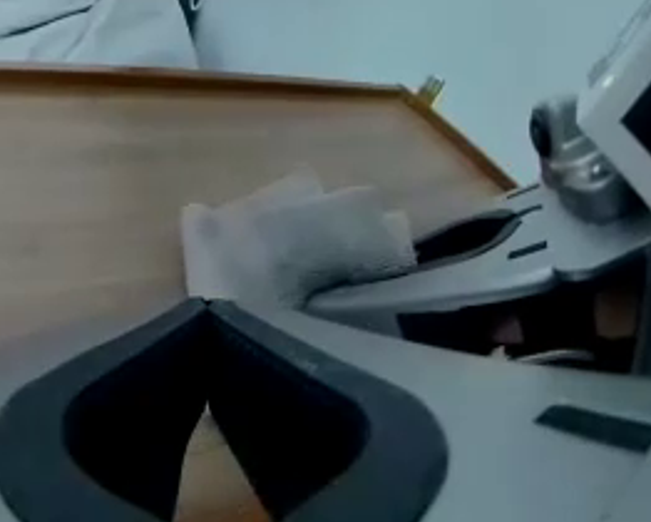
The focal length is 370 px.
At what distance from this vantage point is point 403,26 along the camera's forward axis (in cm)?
42.5

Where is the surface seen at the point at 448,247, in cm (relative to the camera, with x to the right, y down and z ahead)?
(5.2, -0.4, 17.0)

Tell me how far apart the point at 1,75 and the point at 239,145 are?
0.182 m

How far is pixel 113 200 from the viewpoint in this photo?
181 millimetres

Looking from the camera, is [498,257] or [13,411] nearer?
[13,411]

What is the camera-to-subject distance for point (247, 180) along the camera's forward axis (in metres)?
0.240

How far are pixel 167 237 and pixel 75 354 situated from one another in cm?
12.7

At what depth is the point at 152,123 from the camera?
0.739ft

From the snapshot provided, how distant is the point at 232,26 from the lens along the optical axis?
0.525m

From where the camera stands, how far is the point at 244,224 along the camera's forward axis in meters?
0.170

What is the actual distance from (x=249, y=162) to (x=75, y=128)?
121 millimetres

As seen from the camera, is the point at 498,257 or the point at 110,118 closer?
the point at 498,257

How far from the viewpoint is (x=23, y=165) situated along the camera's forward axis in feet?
0.518

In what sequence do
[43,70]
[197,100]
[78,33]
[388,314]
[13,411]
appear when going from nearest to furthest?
1. [13,411]
2. [388,314]
3. [43,70]
4. [197,100]
5. [78,33]

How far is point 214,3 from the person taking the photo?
52.5 cm

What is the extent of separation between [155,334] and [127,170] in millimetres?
150

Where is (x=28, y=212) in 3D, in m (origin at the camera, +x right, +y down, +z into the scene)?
(-0.144, -0.014, 0.149)

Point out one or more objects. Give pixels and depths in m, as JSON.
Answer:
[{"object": "cloth", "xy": [289, 239], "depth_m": 0.163}]
